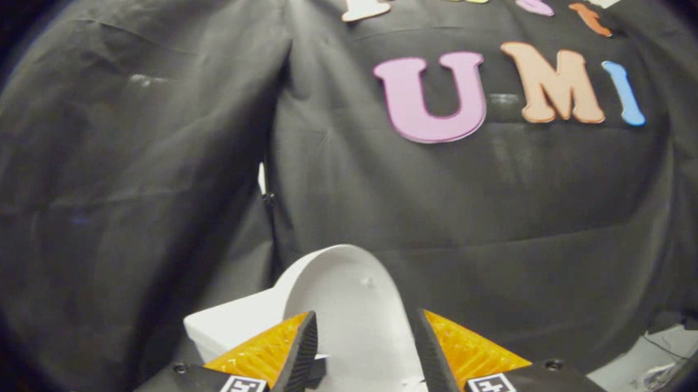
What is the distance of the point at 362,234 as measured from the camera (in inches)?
27.20

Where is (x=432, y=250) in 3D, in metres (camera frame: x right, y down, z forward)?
(0.215, 0.160, 0.649)

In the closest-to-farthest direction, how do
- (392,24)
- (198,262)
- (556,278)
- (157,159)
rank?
(157,159) < (198,262) < (556,278) < (392,24)

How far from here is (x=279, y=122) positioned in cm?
74.3

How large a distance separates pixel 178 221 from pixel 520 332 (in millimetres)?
929

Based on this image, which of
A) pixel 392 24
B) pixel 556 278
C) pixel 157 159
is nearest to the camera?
pixel 157 159

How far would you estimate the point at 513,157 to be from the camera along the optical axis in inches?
23.81

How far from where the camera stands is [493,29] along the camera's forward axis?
58.4 centimetres

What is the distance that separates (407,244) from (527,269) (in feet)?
1.161

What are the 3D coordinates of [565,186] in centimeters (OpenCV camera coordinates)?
(59.9, -4.3, 56.1)

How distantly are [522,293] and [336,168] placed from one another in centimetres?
66.0

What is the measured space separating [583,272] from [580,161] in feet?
1.261

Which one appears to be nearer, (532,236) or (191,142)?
(191,142)

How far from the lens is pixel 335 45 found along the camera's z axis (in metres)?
0.746

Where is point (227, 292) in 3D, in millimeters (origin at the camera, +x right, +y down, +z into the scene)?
(-276, 238, 510)

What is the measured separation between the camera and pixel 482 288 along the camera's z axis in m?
0.606

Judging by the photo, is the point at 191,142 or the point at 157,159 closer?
the point at 157,159

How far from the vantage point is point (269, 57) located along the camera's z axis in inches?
26.86

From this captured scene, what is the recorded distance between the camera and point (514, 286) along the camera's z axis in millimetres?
583

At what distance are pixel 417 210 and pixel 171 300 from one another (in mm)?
618

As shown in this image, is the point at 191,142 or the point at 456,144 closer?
the point at 191,142

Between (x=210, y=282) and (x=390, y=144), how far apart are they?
58.5cm

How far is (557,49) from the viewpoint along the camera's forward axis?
0.530 m
